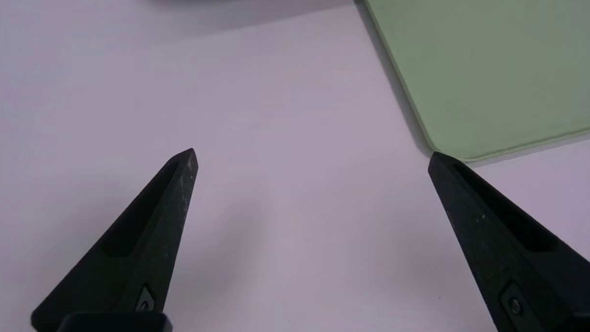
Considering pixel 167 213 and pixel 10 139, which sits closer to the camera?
pixel 167 213

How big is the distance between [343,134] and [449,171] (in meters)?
0.202

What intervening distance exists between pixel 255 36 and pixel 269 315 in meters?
0.287

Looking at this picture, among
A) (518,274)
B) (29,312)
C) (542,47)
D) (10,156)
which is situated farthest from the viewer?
(542,47)

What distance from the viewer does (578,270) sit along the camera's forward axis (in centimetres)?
7.1

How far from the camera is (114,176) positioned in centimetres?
29.5

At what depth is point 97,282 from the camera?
0.217 feet

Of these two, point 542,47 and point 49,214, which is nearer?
point 49,214

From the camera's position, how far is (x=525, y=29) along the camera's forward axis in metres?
0.349

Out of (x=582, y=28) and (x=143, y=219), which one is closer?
(x=143, y=219)

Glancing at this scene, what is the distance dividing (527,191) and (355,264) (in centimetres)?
17.2

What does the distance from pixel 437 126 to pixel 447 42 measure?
10.6cm

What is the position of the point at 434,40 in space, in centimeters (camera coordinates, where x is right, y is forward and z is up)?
(15.2, 34.6, 13.7)

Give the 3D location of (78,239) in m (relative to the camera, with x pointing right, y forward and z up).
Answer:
(-0.194, 0.274, -0.066)

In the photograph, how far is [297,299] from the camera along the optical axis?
0.838 ft

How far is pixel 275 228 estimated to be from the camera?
0.277 metres

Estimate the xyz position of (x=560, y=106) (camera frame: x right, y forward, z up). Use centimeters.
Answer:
(26.4, 31.4, 5.9)

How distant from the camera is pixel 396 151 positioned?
0.302 meters

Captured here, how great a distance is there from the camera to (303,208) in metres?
0.283

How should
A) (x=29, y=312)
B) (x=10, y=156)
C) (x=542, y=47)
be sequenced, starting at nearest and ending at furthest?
1. (x=29, y=312)
2. (x=10, y=156)
3. (x=542, y=47)

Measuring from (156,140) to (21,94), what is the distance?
0.547 ft

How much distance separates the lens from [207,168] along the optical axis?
0.298 m

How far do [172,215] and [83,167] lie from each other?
26.4cm
